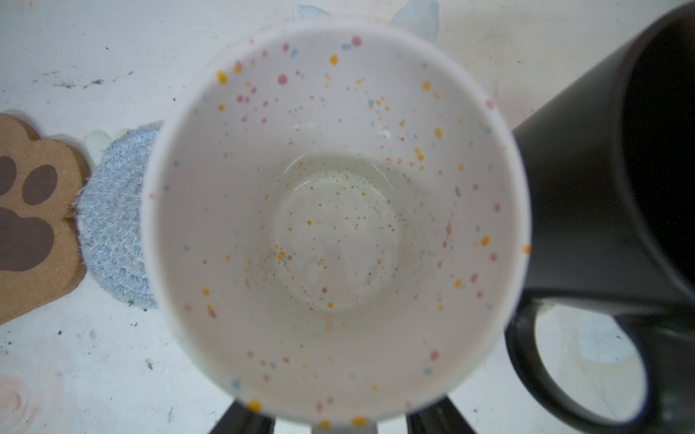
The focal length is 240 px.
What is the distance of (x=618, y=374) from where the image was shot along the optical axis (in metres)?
0.15

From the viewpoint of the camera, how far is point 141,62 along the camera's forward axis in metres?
0.17

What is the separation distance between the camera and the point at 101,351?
0.483 feet

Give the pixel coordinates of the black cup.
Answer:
(602, 188)

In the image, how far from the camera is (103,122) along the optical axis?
16.4 centimetres

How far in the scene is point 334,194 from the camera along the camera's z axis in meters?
0.14

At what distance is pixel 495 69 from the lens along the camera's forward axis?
6.72 inches

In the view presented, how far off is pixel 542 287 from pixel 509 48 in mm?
167

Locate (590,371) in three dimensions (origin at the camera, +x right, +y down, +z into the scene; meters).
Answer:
(0.154, 0.081, 0.149)

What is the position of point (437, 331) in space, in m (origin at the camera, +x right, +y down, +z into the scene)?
(0.026, 0.025, 0.065)

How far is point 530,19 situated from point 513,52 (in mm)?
28

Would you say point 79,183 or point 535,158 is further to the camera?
point 79,183

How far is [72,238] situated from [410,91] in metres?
0.20

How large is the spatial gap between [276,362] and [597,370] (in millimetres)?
201

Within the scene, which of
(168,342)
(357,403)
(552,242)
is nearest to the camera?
(357,403)

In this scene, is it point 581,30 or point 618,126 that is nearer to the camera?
point 618,126

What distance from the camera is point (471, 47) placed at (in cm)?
17.3

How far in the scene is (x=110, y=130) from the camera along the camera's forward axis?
16.4 cm
